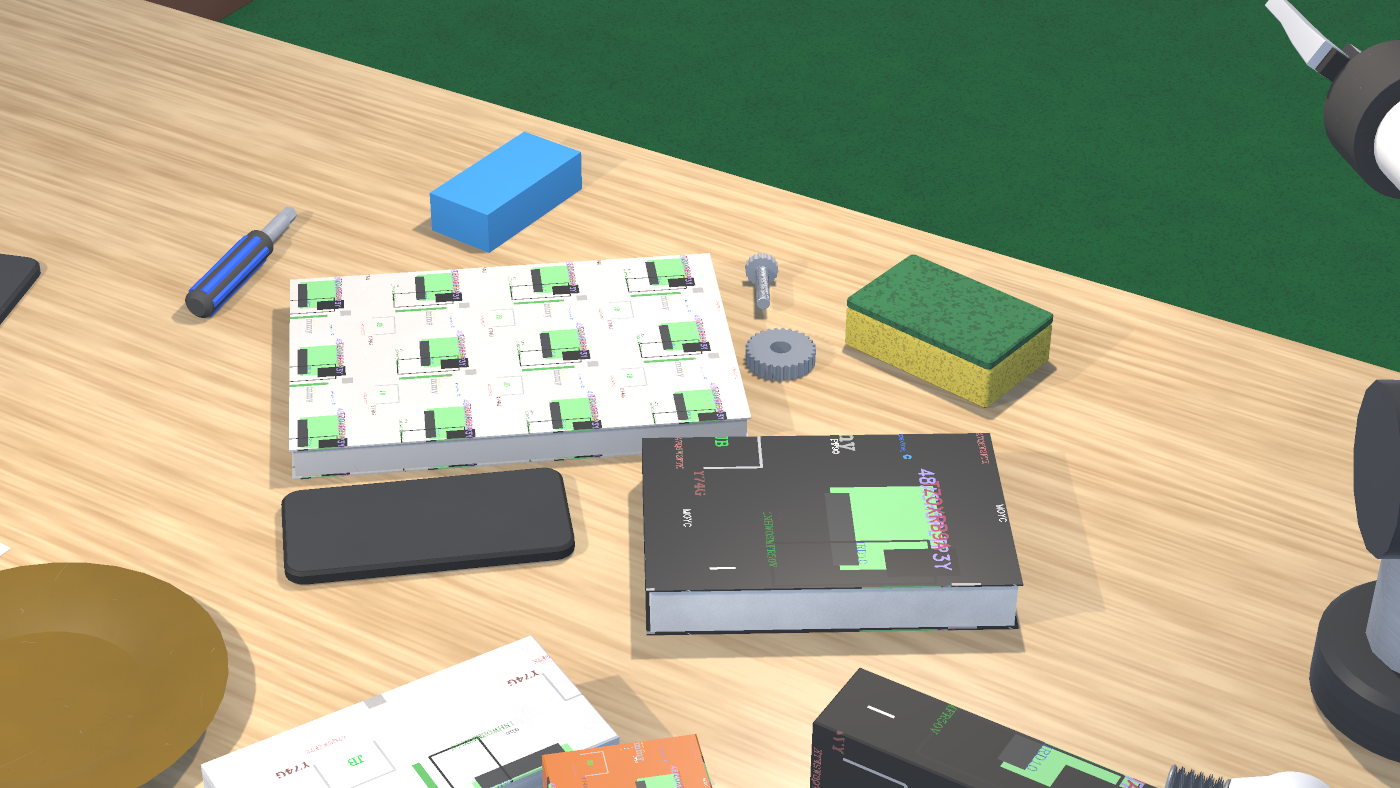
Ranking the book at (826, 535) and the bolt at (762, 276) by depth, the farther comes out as the bolt.
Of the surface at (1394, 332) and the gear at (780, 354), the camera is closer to the gear at (780, 354).
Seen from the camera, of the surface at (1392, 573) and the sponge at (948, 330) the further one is the sponge at (948, 330).
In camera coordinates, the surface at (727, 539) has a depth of 1.21 m.
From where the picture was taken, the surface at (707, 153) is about 3.30 m away.
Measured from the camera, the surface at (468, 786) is 1.06 m away.
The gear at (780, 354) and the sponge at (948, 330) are 0.09 m apart.
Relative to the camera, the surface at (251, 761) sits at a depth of 1.07 m.
